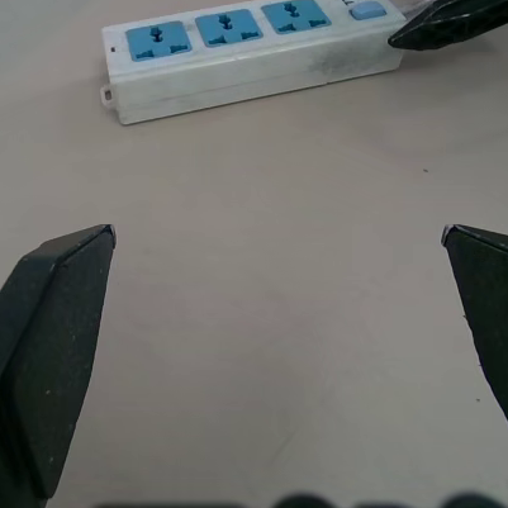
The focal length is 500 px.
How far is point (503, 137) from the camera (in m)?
0.261
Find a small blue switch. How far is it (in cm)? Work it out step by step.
Position in the image: (366, 10)
Endpoints: (351, 13), (383, 7)
Size in pixels = √((383 − 351)² + (13 − 7)²) = 33 px
Physical size ≈ 1.9 cm
Distance = focal length × physical size / size in pixels = 500 × 1.9 / 33 = 28.8 cm
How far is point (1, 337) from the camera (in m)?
0.062
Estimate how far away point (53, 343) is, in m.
0.070
